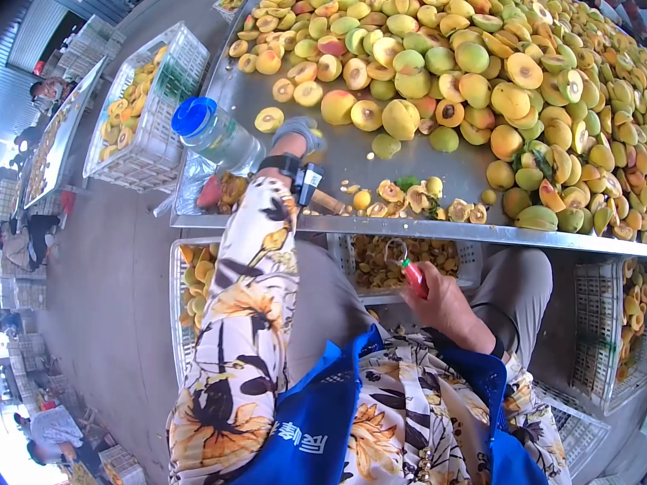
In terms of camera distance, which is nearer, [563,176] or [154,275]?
[563,176]

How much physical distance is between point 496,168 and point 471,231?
138 millimetres

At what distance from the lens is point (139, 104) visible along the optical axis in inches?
19.46

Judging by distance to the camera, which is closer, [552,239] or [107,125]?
[552,239]

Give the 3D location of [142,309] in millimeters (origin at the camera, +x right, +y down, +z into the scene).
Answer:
(-982, 350, 1123)

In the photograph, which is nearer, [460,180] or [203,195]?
[460,180]

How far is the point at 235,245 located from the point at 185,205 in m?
0.319

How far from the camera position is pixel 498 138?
33.9cm

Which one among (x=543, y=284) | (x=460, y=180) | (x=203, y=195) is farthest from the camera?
(x=203, y=195)

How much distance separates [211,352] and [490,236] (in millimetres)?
399

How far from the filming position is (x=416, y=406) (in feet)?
0.635

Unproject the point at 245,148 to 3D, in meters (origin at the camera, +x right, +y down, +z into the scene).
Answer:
(-0.162, -0.195, 0.499)

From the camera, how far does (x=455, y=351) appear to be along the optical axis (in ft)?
0.968

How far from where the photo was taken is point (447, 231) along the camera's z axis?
0.363m

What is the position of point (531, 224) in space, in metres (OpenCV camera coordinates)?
(0.329, -0.031, 0.316)

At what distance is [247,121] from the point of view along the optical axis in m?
0.599

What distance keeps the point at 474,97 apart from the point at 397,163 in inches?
7.64

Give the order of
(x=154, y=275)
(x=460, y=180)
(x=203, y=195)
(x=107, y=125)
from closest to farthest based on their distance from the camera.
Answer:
(x=460, y=180), (x=203, y=195), (x=107, y=125), (x=154, y=275)

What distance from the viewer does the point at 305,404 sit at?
20.8 cm

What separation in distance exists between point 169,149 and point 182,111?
33.6 cm

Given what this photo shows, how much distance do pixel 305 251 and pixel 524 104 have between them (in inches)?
17.55

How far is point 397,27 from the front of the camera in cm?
37.8

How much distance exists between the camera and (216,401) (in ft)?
0.519
